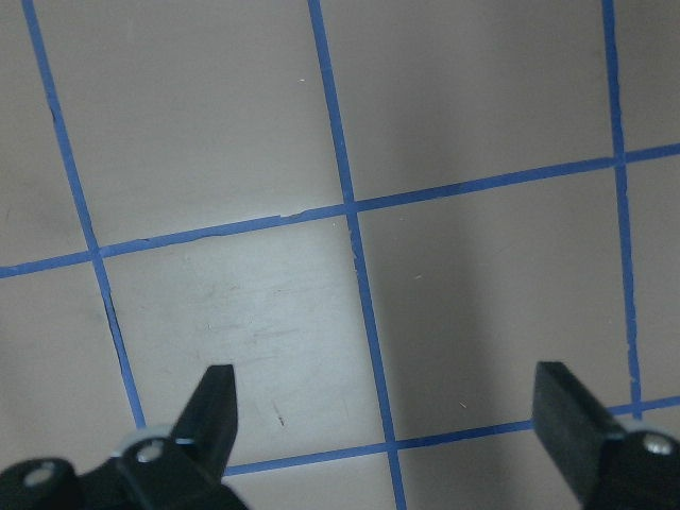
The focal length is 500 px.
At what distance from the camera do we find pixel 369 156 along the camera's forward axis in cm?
43.9

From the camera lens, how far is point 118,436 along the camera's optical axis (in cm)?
49.6

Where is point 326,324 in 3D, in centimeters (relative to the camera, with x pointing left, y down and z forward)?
(2.1, 6.7, 47.0)

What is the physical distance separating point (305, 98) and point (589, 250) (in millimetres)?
289

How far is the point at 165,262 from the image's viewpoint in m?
0.461

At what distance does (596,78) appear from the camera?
1.387 feet

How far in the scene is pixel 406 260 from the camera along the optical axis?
457 mm

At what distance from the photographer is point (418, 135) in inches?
17.13

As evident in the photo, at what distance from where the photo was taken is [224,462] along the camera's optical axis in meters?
0.131

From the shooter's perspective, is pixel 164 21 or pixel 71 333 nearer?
pixel 164 21

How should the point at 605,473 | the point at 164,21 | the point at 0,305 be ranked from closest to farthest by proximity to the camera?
1. the point at 605,473
2. the point at 164,21
3. the point at 0,305

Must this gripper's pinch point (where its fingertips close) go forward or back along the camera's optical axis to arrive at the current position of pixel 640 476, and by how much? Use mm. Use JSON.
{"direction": "back", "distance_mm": 70}

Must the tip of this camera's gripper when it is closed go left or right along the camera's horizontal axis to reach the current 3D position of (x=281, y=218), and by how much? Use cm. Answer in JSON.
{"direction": "left", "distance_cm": 7.3}

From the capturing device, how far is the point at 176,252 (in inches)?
18.07

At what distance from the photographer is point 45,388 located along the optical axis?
0.487 meters

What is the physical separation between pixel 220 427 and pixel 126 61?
0.399m

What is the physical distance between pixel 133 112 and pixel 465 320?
35.4 cm

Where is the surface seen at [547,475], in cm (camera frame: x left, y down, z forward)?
(-19.9, 22.3, 49.7)

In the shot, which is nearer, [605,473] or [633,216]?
[605,473]

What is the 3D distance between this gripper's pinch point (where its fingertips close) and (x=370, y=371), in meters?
0.328

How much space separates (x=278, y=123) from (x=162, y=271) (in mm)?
174

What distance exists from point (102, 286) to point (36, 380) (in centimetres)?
12.2

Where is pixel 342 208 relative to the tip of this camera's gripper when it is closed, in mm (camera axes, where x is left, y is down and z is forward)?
(17, -79, 290)

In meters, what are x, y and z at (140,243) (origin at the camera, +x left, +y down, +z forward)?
(0.191, -0.009, 0.458)

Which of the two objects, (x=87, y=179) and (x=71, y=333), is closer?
(x=87, y=179)

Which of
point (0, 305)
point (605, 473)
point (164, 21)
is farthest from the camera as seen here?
point (0, 305)

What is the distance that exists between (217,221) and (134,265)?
0.294 feet
